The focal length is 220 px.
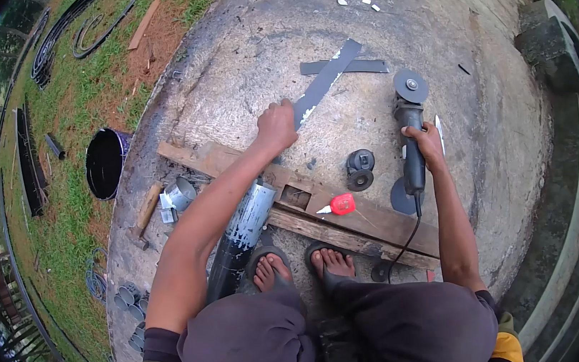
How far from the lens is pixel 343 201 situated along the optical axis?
433 millimetres

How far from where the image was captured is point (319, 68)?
0.483 metres

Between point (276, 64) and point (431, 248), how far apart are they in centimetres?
58.6

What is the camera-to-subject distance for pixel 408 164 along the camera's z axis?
42.0 cm

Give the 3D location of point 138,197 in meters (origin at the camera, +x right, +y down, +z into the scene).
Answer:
(-0.420, 0.045, 0.506)

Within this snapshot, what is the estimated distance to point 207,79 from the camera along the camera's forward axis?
48.9 cm

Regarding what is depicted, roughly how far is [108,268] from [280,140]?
0.709 meters

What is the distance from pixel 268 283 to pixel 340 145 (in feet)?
1.201

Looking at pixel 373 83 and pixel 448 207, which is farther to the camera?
pixel 373 83

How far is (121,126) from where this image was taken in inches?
33.36

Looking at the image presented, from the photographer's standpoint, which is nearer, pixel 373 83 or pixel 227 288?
pixel 227 288

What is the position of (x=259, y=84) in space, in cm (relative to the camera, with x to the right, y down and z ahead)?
(-7.2, -23.1, 49.1)

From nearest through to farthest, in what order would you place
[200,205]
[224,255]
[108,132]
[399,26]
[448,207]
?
[200,205]
[448,207]
[224,255]
[399,26]
[108,132]

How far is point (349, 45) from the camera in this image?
468mm

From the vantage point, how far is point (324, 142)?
499 millimetres

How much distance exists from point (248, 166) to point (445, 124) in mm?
519

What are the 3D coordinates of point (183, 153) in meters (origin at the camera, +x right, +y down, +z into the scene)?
(-0.236, -0.061, 0.448)

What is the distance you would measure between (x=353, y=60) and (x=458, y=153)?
0.379 meters

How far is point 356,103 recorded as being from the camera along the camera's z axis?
487 millimetres

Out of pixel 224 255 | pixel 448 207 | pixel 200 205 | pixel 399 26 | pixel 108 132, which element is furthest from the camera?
pixel 108 132

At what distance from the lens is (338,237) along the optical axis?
456 millimetres

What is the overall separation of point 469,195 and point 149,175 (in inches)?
35.34
